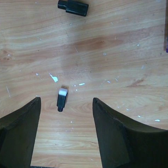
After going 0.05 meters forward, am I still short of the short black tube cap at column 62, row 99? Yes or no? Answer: No
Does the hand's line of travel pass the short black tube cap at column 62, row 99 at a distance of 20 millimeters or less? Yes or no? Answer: No
